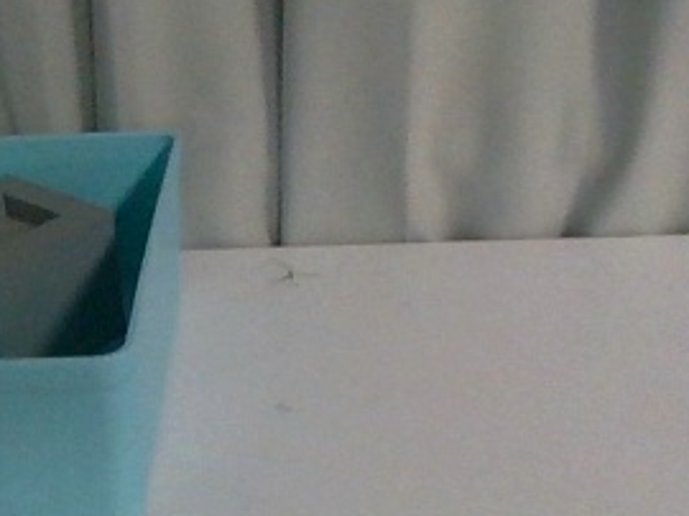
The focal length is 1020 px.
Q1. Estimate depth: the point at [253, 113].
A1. Looks like 64.8cm.

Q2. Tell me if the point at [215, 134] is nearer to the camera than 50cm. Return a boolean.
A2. False

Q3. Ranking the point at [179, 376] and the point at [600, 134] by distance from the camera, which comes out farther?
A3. My answer is the point at [600, 134].

